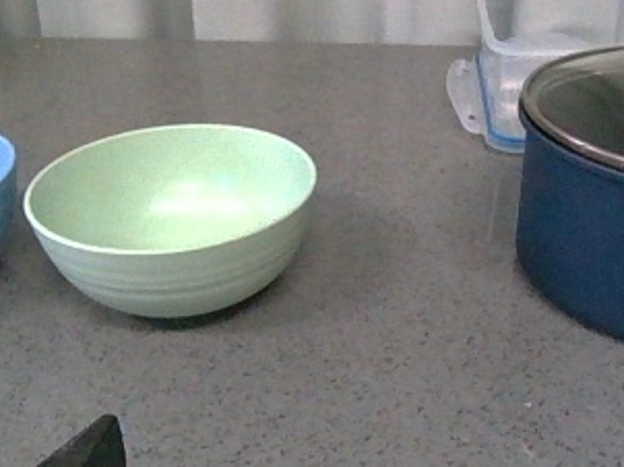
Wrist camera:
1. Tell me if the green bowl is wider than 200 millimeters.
Nope
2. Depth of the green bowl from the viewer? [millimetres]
448
